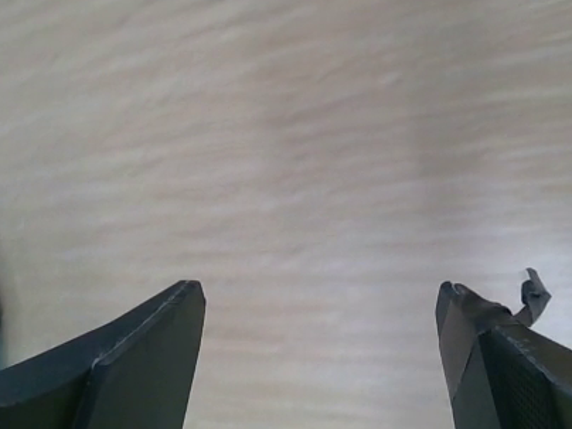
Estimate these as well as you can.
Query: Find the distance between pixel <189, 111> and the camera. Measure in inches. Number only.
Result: 14.3
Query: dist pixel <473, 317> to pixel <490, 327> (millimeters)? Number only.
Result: 8
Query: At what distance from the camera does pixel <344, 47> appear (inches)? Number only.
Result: 11.9
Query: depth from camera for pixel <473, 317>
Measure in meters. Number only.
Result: 0.113
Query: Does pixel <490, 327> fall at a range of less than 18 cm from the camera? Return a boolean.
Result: True
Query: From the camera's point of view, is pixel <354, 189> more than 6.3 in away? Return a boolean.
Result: True
